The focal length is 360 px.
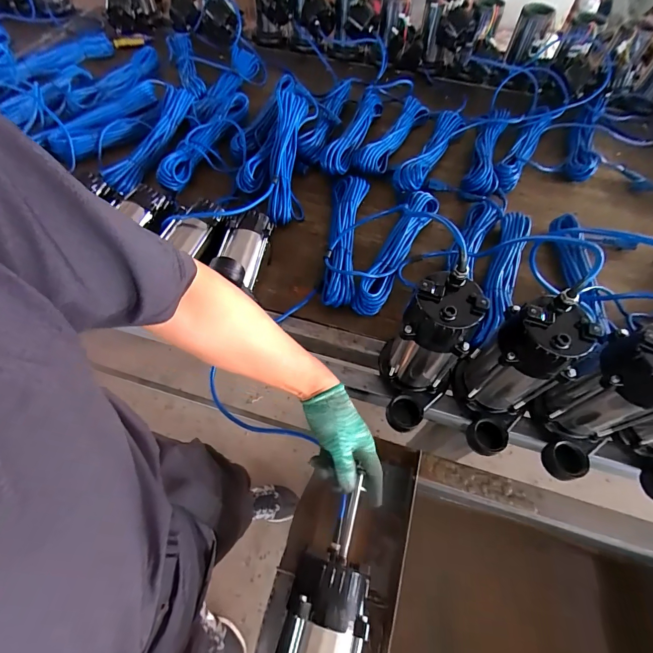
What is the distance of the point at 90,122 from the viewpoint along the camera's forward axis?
97.0 centimetres

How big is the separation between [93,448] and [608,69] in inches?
58.36

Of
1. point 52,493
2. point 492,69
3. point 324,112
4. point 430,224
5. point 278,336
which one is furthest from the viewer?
point 492,69

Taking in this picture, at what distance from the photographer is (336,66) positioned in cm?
131.6

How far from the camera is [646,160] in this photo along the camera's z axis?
1.061m

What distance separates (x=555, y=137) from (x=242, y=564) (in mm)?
1618

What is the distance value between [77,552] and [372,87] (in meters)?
1.230

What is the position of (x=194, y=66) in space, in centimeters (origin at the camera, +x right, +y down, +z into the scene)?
(-40.3, -79.4, 109.7)

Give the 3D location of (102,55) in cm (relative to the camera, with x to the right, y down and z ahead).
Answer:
(-74.1, -89.3, 118.7)

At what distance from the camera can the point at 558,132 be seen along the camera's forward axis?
3.346 ft

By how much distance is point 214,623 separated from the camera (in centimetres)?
105.3

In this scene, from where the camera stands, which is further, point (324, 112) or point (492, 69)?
point (492, 69)

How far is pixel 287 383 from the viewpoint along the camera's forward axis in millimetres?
456

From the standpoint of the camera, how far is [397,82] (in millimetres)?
1048

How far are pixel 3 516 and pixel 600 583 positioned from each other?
0.881 m

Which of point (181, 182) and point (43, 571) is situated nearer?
point (43, 571)

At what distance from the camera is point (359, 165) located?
2.881 ft

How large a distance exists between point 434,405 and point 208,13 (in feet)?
4.683

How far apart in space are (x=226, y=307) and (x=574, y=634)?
0.782m

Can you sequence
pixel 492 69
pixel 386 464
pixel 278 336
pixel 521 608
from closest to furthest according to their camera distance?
pixel 278 336 → pixel 386 464 → pixel 521 608 → pixel 492 69

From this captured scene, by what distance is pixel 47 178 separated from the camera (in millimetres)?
230

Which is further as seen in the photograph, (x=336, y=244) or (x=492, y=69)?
(x=492, y=69)

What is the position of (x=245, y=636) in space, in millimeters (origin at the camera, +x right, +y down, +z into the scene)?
(-239, 918, 1066)
